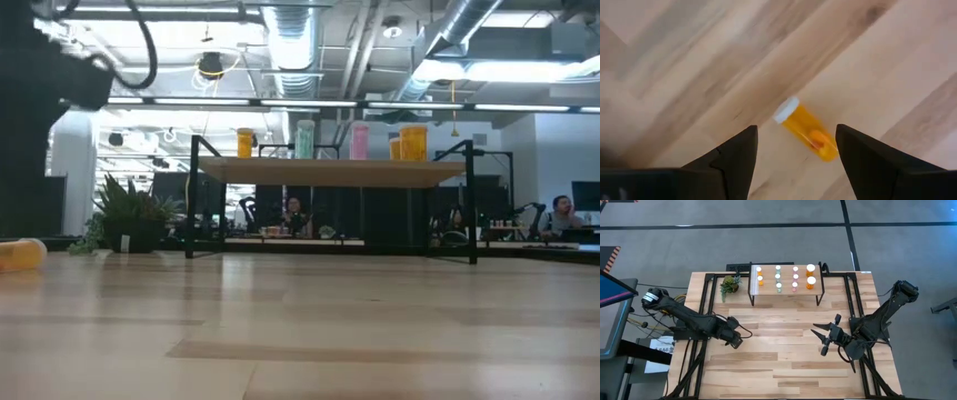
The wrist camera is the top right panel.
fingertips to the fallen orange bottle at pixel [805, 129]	5.5 centimetres
